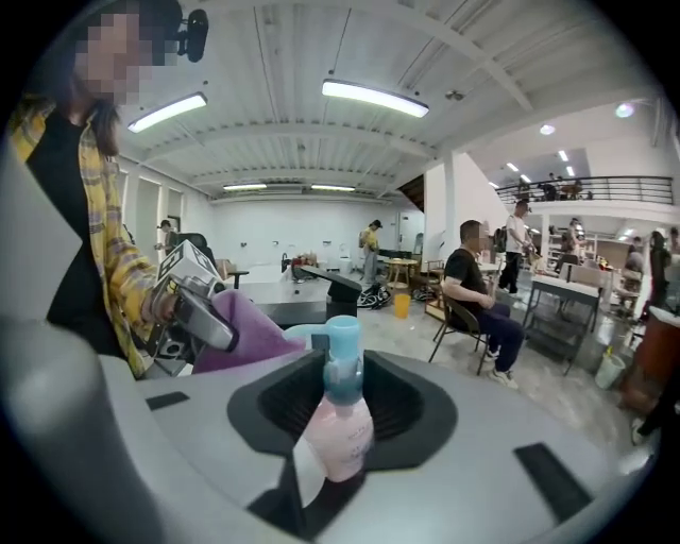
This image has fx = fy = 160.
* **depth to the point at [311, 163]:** 336.6 cm
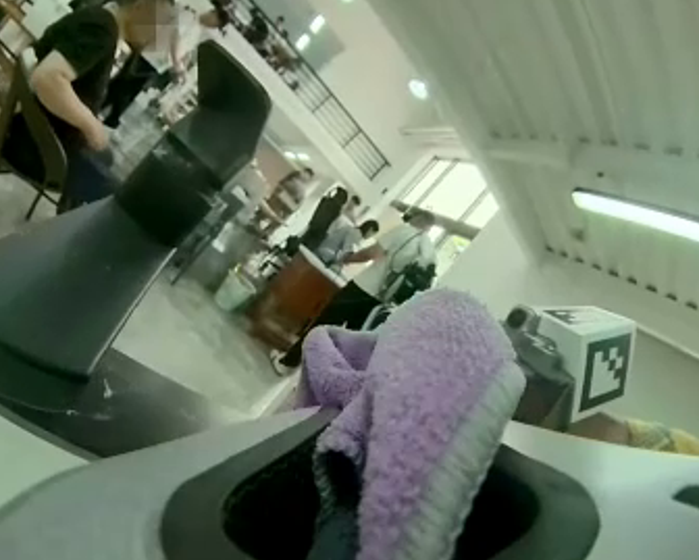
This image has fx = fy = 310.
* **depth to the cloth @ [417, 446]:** 7.1 cm
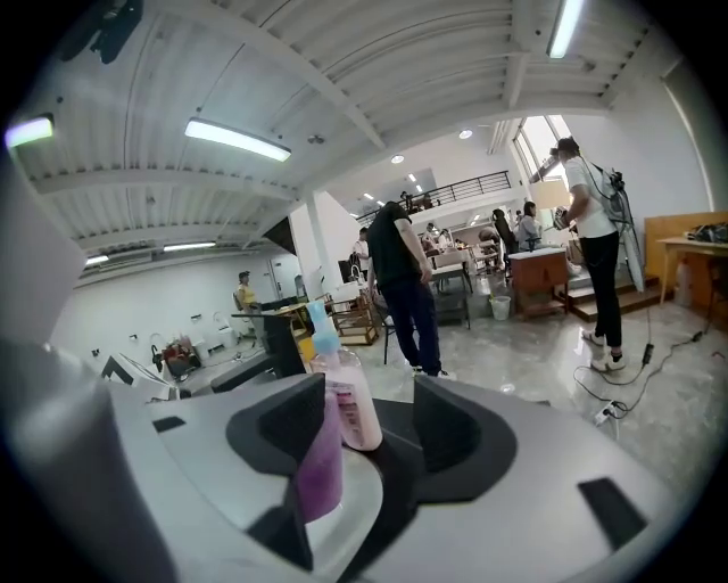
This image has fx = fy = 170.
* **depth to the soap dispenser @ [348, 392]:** 15.1 cm
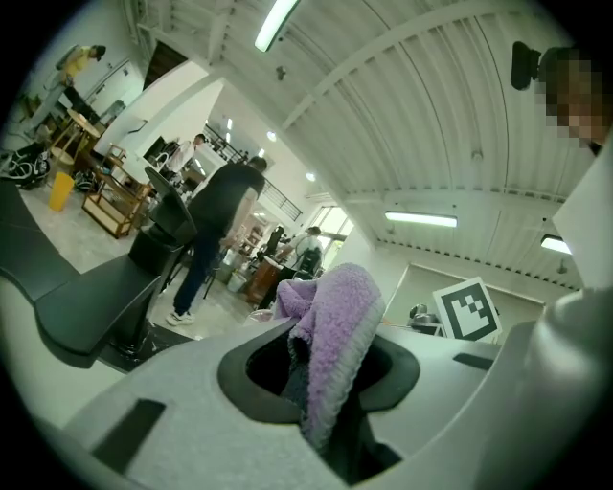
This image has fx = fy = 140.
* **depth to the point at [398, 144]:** 154.3 cm
